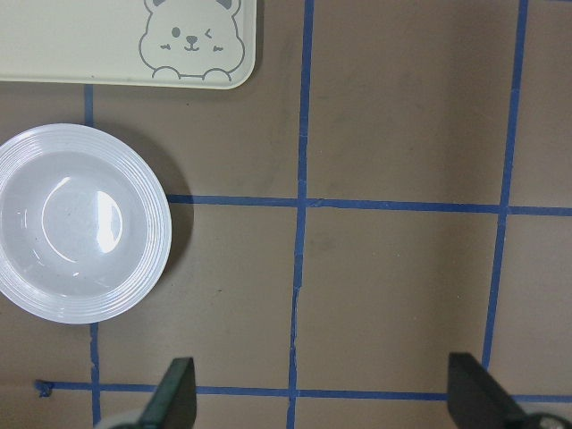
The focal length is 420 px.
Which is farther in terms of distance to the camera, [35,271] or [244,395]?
[244,395]

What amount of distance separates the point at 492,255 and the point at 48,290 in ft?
1.70

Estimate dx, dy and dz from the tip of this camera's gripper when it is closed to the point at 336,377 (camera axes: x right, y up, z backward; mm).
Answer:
(48, -144, -355)

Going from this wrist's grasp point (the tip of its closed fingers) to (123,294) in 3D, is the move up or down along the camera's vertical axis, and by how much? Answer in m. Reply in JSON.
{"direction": "down", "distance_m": 0.033}

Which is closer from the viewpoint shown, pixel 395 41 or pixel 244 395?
pixel 395 41

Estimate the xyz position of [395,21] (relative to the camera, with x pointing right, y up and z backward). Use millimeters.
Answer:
(118, 212, -457)

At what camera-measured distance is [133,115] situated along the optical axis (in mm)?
469

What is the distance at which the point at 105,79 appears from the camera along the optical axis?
461 mm

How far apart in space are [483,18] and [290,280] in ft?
1.20

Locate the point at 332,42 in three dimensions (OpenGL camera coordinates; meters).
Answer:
(0.050, 0.190, -0.459)

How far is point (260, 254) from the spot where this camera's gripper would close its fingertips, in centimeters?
33.5

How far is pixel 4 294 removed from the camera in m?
0.46

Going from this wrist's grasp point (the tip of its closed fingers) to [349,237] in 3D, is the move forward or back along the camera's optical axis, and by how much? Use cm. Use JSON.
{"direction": "forward", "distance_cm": 33.0}

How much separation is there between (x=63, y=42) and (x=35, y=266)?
25.4cm

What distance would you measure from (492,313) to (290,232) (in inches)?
10.44

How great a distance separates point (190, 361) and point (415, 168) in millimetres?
394

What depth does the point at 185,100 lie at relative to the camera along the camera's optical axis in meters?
0.47

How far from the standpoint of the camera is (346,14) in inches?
17.93

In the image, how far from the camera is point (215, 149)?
0.47m

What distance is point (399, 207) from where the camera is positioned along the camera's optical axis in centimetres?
48.6

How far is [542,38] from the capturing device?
46.0 cm

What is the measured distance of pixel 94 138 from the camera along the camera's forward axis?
1.444 feet

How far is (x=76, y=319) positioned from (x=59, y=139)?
0.657ft

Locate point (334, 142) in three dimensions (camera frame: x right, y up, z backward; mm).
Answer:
(53, 82, -475)
